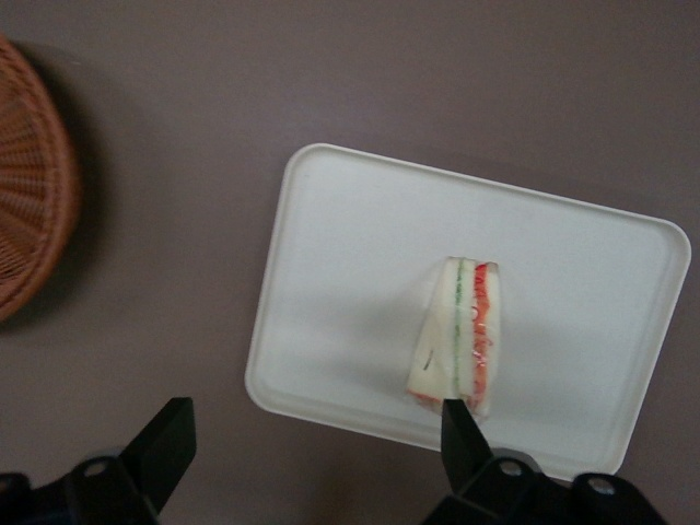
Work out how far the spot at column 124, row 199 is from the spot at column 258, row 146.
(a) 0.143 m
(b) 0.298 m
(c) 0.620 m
(a)
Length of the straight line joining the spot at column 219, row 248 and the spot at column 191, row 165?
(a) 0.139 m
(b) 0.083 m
(b)
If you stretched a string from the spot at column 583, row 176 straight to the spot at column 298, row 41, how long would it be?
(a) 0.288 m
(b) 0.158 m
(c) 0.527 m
(a)
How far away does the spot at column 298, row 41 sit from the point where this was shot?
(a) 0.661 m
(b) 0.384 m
(b)
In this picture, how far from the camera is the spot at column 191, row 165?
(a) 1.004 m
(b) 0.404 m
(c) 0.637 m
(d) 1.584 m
(b)
